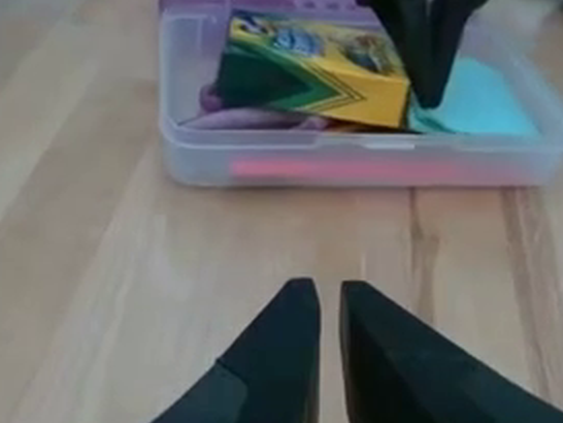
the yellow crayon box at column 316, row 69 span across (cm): 9.6
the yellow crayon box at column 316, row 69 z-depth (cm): 34.2
